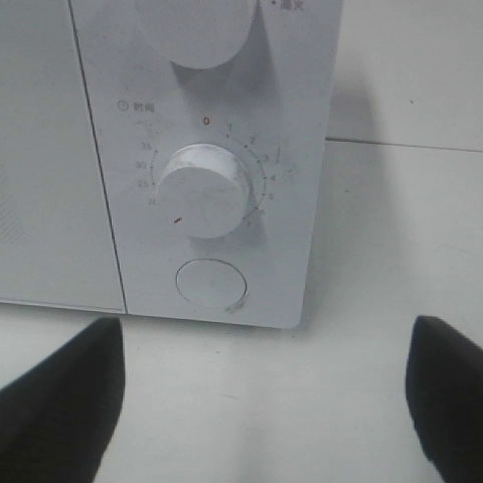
Is the width of the timer knob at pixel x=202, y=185 greater than 7.2 cm? (yes/no)
Answer:
no
In the robot's view, is the round button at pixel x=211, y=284 narrower than 6.3 cm? (yes/no)
Answer:
yes
With the round button as the fixed target, is the timer knob moved down or up in the image?
Answer:
down
